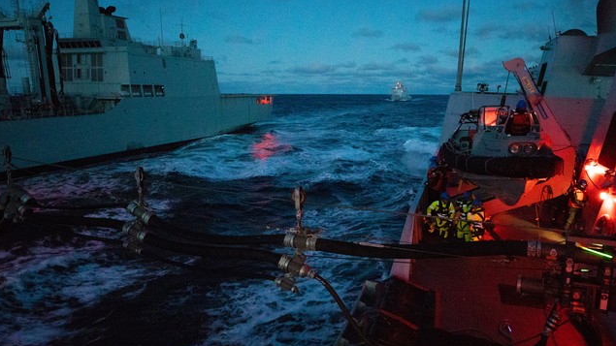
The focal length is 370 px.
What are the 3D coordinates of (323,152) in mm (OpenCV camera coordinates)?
(1426, -1675, 31373)

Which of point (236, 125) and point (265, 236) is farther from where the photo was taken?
point (236, 125)

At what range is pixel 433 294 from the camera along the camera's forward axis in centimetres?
596

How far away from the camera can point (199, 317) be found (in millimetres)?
8487

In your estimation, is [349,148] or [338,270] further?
[349,148]

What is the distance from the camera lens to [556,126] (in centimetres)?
992

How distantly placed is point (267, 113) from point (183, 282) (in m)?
39.8

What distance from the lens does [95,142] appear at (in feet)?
81.6

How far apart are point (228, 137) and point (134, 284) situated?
29.8 meters

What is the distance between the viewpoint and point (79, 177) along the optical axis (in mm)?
22159

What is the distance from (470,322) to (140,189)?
523 centimetres

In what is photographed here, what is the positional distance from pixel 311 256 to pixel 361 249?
28.9ft

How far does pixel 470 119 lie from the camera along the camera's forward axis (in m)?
13.9

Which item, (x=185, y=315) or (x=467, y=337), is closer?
(x=467, y=337)

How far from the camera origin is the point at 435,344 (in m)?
4.17

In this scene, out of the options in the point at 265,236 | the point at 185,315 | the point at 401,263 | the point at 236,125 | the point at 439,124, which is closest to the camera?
the point at 265,236

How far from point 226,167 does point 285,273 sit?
23.5 m

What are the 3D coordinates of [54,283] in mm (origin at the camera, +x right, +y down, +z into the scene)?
(-6629, 2947, 10358)

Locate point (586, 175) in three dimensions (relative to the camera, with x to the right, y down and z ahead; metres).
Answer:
(7.43, 0.07, 9.24)

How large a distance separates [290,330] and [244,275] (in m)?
5.26

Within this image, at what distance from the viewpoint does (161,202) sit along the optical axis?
17.7 meters

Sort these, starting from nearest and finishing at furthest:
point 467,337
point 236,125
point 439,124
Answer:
1. point 467,337
2. point 236,125
3. point 439,124

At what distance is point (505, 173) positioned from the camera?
26.0 feet
